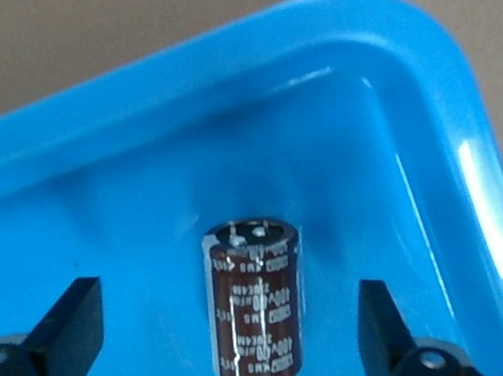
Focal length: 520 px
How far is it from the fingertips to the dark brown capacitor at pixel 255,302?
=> Approx. 0.017 m.
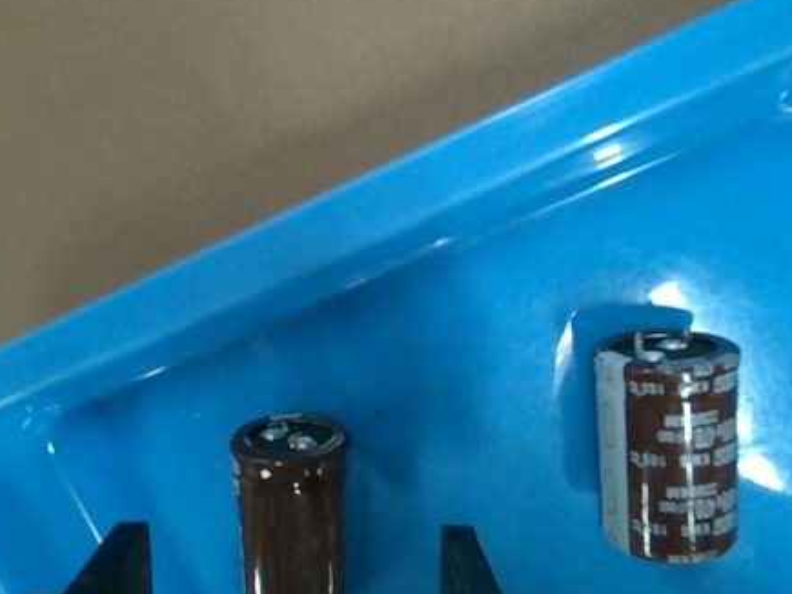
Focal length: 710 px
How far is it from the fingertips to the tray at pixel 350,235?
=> Approx. 0.082 m.
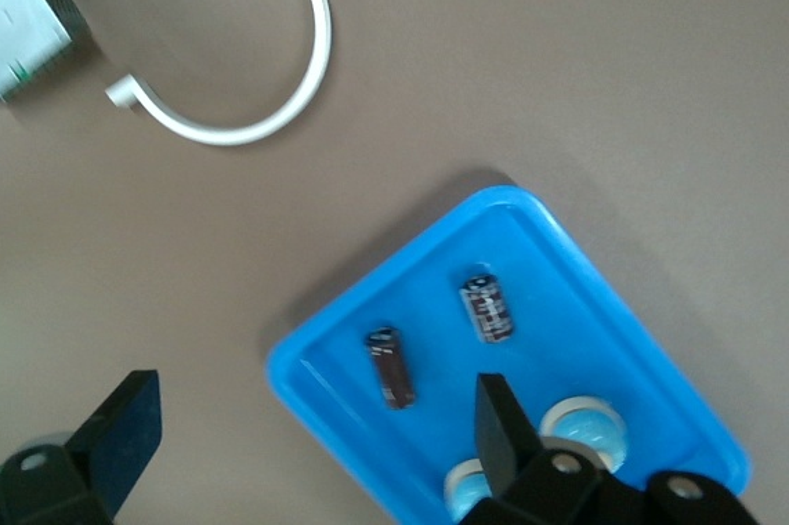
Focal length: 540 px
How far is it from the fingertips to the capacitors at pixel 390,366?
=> Approx. 0.277 m.
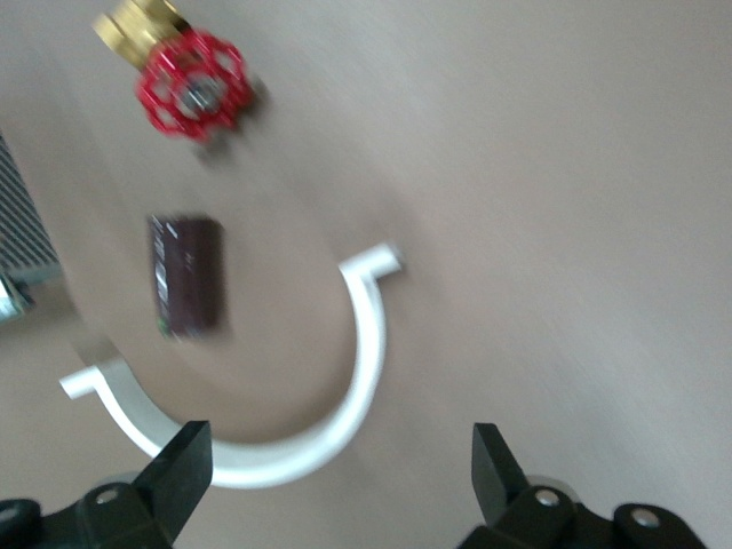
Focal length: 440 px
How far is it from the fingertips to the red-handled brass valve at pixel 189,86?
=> Approx. 0.163 m.
